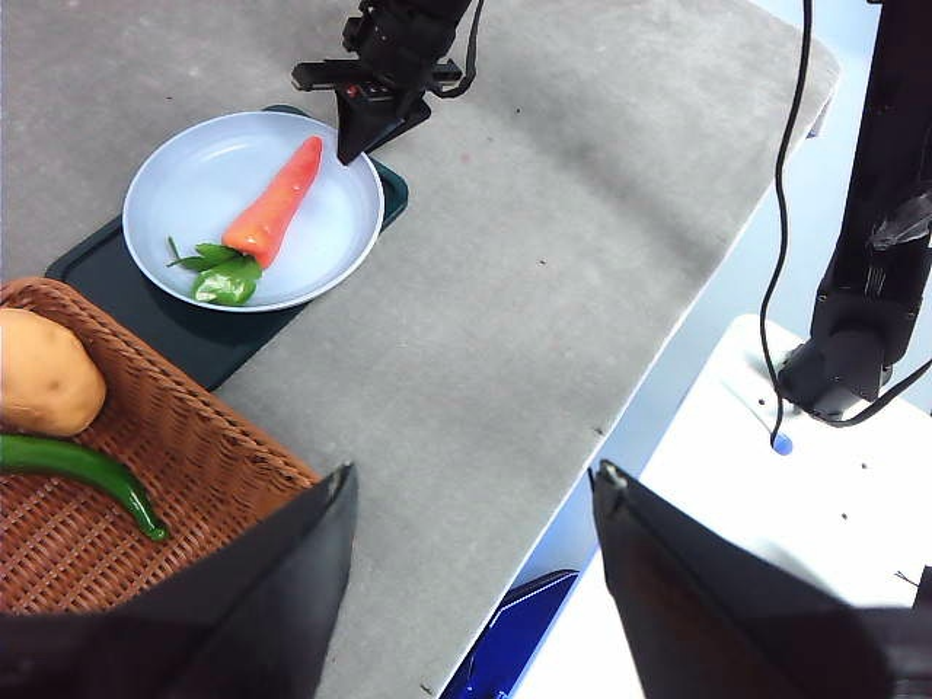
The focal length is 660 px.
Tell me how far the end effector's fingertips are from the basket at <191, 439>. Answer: roughly 0.346 metres
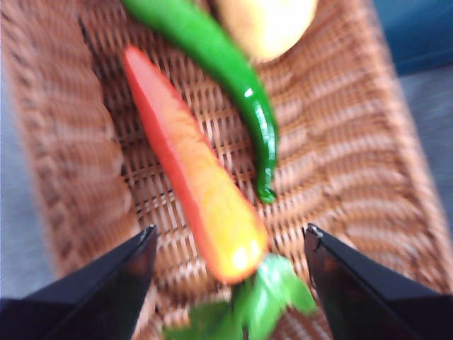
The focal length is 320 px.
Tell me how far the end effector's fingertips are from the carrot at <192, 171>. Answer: roughly 0.056 metres
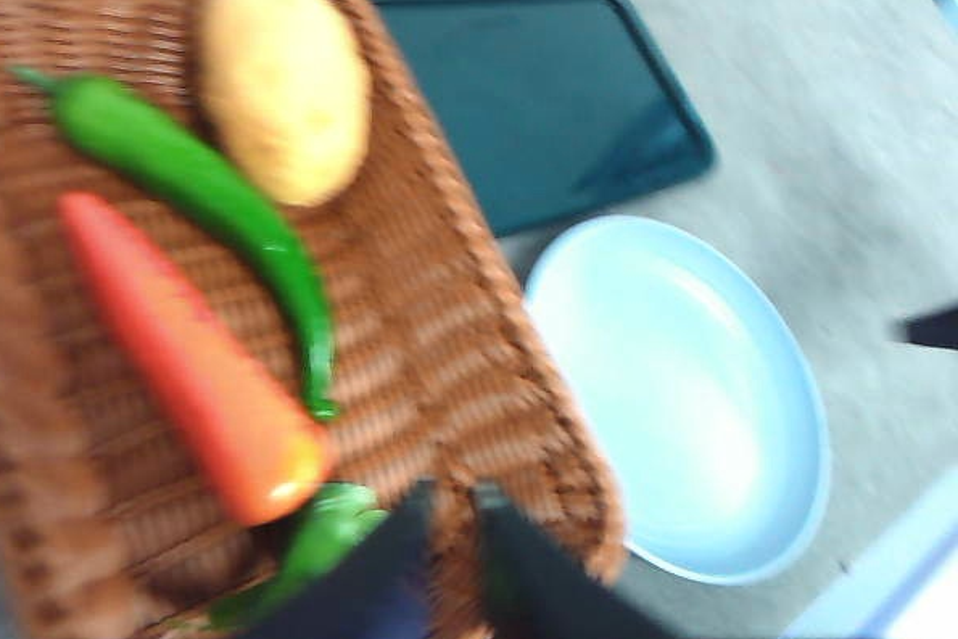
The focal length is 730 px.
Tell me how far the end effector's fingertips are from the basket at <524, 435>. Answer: roughly 0.167 metres
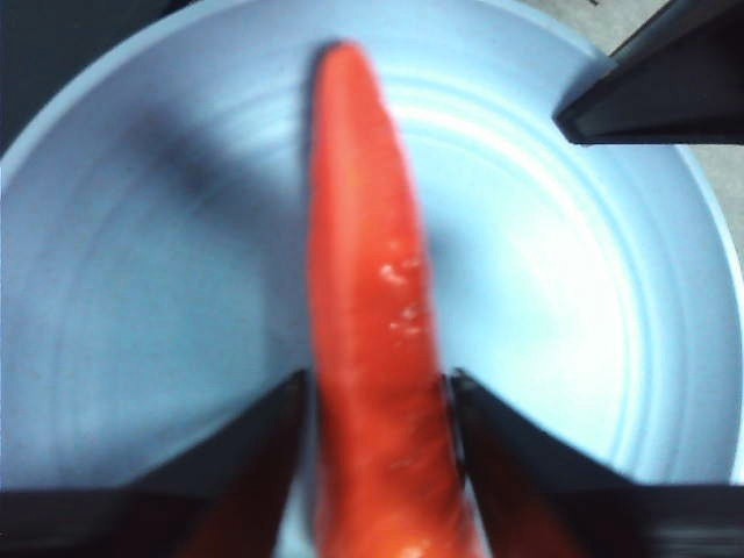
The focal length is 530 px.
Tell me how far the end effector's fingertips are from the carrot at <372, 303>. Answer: roughly 0.022 metres
